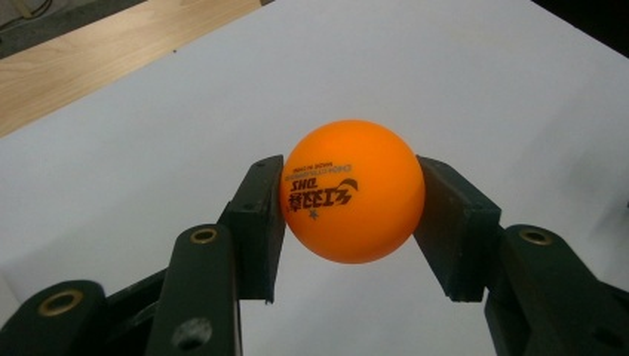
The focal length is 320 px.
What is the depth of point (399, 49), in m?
0.34
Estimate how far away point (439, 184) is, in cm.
8.5
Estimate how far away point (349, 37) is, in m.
0.34
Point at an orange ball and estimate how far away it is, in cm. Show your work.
Location: (352, 195)
Opposite edges: (281, 192), (423, 192)
Size in pixels = 423 - 281 = 142 px
Physical size ≈ 3.9 cm
Distance = focal length * physical size / size in pixels = 320 * 3.9 / 142 = 8.8 cm
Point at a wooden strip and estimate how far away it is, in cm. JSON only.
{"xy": [54, 73], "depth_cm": 29.7}
